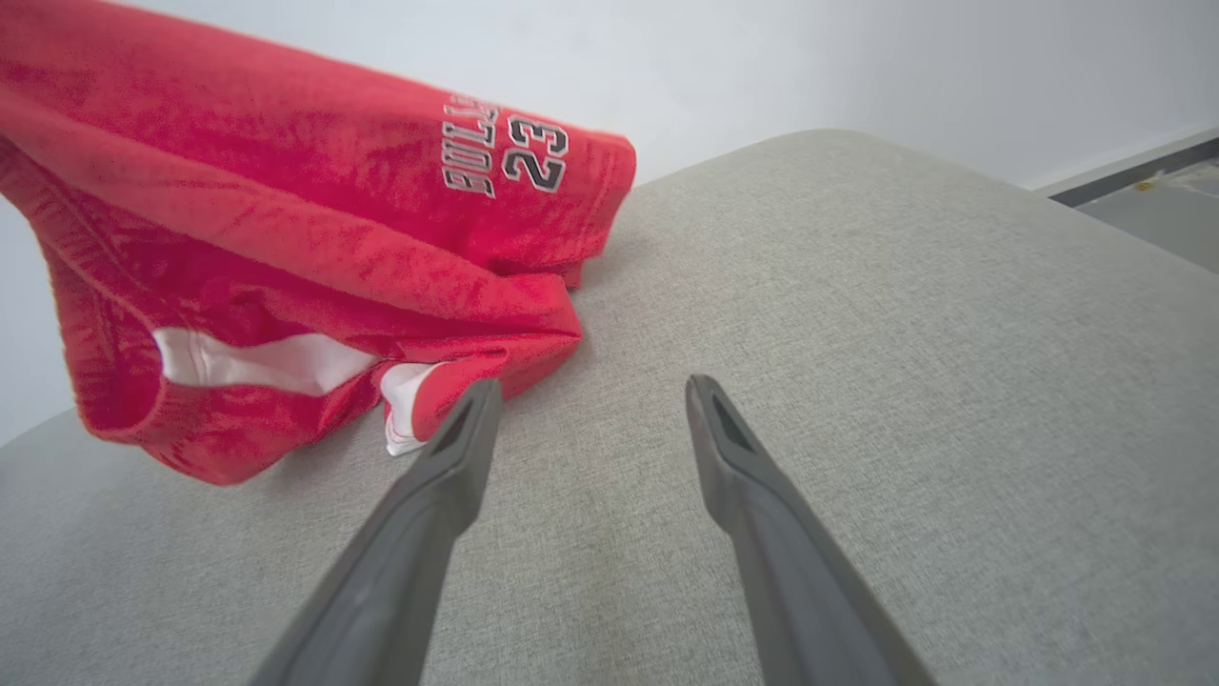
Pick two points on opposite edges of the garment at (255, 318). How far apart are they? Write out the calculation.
Physical size ≈ 19.5 cm
Edges: (211, 483), (325, 58)
Apparent size = √((325 - 211)² + (483 - 58)²) = 440 px
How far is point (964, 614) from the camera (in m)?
0.14
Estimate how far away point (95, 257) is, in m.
0.17
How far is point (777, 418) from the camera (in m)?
0.20
